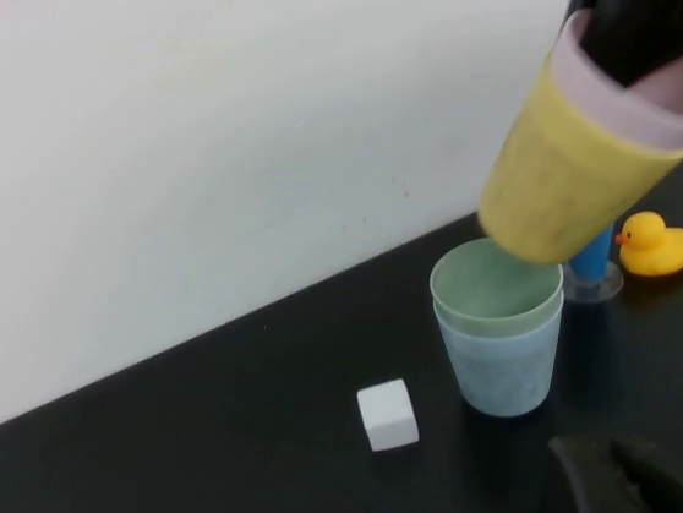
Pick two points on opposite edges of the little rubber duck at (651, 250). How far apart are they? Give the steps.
True span ≈ 4.2 cm
Edges: (640, 275), (665, 224)
Apparent span = √((665 − 640)² + (275 − 224)²) = 57 px
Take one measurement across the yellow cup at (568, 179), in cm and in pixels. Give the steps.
True span ≈ 6.5 cm
Edges: (503, 144), (623, 210)
Apparent span = √((623 − 503)² + (210 − 144)²) = 137 px
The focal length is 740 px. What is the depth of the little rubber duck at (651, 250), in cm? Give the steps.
Depth = focal length × true span / apparent span = 740 × 4.2 / 57 = 54.5 cm
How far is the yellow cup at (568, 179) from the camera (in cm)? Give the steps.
Depth = focal length × true span / apparent span = 740 × 6.5 / 137 = 35.1 cm
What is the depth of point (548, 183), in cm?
34.8
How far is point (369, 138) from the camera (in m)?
0.623
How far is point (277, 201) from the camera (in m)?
0.621
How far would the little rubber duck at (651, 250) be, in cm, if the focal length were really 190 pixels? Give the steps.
Depth = focal length × true span / apparent span = 190 × 4.2 / 57 = 14.0 cm
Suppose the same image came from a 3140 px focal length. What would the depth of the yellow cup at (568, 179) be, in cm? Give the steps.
Depth = focal length × true span / apparent span = 3140 × 6.5 / 137 = 149.0 cm
